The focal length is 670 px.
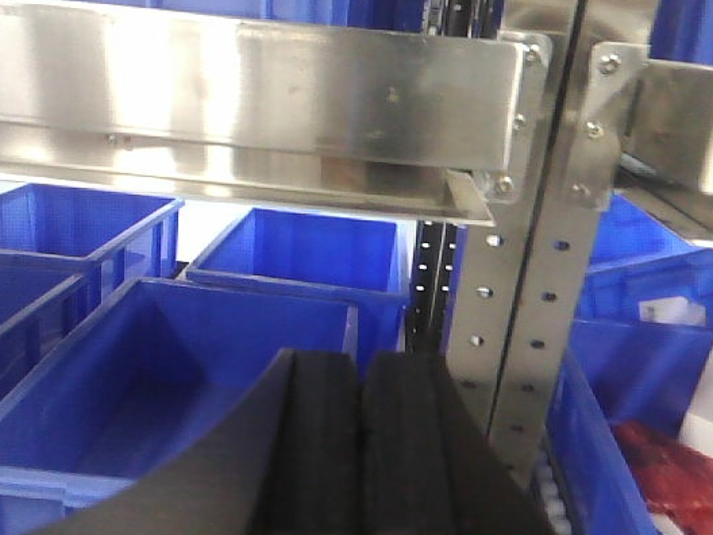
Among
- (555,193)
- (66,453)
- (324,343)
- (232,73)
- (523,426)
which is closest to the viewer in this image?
(232,73)

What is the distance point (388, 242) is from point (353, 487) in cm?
123.0

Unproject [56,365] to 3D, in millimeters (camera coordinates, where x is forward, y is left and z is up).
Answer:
(745, 336, -110)

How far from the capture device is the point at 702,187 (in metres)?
0.387

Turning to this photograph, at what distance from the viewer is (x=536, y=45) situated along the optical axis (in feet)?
1.510

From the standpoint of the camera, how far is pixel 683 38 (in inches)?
21.14

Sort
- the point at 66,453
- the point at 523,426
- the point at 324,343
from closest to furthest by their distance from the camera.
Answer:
the point at 523,426 → the point at 66,453 → the point at 324,343

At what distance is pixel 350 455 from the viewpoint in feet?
0.299

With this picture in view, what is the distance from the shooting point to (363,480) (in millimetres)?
86

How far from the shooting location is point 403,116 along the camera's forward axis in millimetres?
355

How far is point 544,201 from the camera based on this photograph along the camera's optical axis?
1.723 ft

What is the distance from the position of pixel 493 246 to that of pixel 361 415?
0.448 m

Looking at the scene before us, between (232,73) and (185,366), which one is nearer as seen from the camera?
(232,73)

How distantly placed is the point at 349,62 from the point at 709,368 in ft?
2.771

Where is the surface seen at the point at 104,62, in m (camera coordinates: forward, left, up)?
(0.350, 0.133, 0.108)

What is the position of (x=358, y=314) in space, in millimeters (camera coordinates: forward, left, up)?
(971, -3, -68)

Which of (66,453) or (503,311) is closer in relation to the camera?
(503,311)

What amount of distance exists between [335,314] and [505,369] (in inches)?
15.77

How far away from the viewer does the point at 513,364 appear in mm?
594

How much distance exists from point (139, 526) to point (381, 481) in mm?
30

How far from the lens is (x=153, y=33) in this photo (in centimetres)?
34.3

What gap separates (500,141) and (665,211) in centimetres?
17.6

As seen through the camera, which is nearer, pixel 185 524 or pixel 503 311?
pixel 185 524
